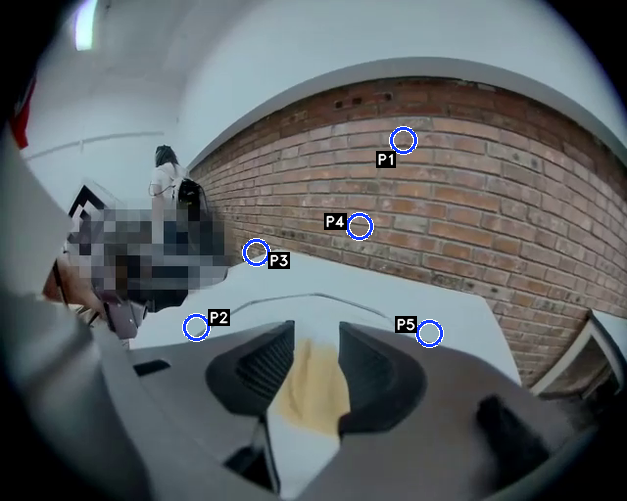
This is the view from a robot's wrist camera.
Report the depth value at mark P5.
Estimated at 23.2 cm.
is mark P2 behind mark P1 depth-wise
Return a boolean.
False
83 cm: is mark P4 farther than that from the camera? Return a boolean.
False
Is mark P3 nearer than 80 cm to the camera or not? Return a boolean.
False
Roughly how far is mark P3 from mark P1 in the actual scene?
Around 107.5 cm.
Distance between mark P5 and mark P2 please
Estimated: 49.0 cm.
